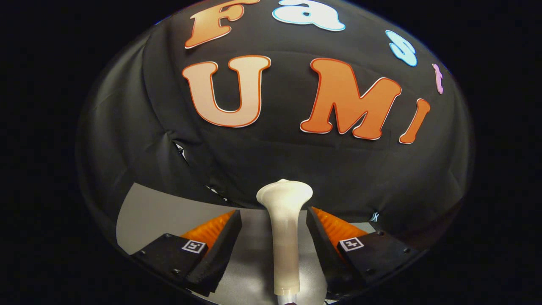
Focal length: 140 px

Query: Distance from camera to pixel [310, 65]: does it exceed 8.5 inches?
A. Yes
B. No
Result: A.
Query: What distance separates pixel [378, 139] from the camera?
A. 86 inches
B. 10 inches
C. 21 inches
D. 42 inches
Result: C.
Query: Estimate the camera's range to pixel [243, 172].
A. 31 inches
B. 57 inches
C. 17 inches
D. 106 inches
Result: A.
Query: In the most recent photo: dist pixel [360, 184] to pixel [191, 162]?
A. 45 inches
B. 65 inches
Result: A.
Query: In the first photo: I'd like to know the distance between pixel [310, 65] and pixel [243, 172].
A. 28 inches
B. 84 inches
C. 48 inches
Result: A.
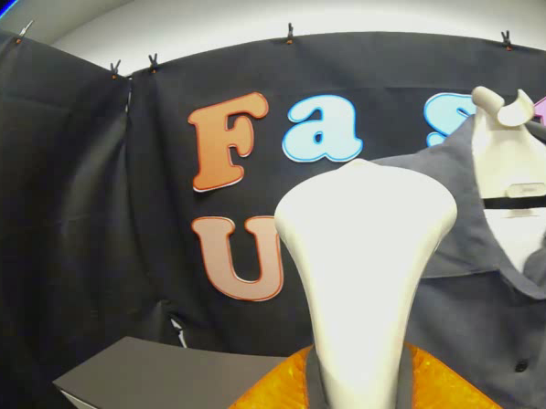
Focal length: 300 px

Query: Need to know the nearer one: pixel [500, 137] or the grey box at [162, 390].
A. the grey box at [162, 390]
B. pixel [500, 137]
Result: B.
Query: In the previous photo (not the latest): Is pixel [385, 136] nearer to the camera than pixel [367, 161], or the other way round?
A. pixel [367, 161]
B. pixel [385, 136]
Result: B.
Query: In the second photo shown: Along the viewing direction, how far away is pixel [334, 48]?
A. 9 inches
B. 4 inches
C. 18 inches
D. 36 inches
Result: D.
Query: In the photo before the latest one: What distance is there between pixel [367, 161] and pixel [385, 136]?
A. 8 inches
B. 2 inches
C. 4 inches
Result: A.
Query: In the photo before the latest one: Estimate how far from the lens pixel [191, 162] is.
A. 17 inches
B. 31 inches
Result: B.
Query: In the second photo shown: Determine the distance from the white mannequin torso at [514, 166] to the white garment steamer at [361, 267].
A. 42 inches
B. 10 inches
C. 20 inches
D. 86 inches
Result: B.
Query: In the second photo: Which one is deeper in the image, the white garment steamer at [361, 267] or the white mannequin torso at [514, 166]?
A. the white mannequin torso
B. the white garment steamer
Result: A.
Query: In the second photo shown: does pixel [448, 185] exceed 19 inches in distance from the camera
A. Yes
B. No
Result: B.
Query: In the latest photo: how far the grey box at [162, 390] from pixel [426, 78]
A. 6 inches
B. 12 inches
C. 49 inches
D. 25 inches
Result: C.
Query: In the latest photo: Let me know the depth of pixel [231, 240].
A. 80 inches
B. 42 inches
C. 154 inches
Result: B.
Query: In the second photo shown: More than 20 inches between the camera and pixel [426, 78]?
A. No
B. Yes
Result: B.
